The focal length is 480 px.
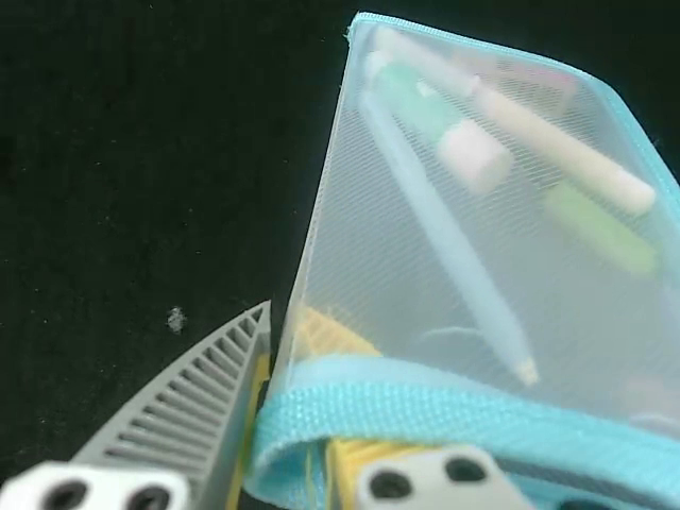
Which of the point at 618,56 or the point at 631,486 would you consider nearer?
the point at 631,486

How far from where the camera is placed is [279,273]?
0.767 ft

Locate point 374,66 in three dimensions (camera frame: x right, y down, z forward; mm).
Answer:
(19, -75, 200)

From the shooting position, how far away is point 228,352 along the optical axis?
0.092m

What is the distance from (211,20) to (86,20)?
6.1 cm

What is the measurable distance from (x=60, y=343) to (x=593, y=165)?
24.8 centimetres

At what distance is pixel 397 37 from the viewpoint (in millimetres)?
203

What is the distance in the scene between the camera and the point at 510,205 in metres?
0.188

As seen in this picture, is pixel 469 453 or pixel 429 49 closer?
pixel 469 453

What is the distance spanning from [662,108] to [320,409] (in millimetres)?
266

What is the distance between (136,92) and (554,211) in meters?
0.196

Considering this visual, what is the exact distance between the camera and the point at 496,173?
0.629 feet

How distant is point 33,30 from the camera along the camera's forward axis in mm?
234

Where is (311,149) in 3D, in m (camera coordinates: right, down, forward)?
(-0.008, -0.049, 0.238)

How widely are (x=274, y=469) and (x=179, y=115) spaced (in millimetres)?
194

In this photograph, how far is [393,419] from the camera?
7.0 centimetres

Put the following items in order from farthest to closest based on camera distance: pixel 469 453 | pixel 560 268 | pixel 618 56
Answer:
pixel 618 56 > pixel 560 268 > pixel 469 453

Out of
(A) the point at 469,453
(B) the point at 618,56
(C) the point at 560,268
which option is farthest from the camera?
(B) the point at 618,56

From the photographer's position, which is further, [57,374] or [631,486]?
[57,374]

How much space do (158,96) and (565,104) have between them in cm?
18.3

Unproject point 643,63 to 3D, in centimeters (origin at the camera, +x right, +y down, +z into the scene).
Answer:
(16.4, -9.7, 25.1)

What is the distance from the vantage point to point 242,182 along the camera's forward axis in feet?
0.767

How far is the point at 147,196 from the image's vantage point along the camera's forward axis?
23.1 cm
